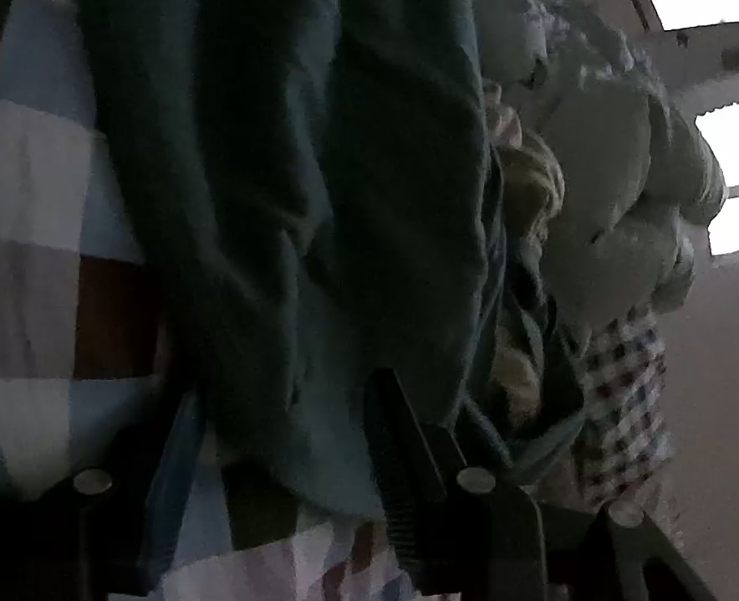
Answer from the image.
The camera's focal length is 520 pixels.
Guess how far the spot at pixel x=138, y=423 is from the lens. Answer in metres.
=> Roughly 0.093 metres from the viewpoint.
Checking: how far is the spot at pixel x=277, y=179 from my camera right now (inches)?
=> About 4.5 inches from the camera.
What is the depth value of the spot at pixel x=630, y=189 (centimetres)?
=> Close to 49.8 centimetres.
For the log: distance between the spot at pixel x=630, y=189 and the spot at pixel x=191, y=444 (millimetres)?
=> Around 532 millimetres.
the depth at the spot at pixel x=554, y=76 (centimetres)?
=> Estimated at 52.8 centimetres.
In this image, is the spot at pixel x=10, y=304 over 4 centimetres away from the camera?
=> yes
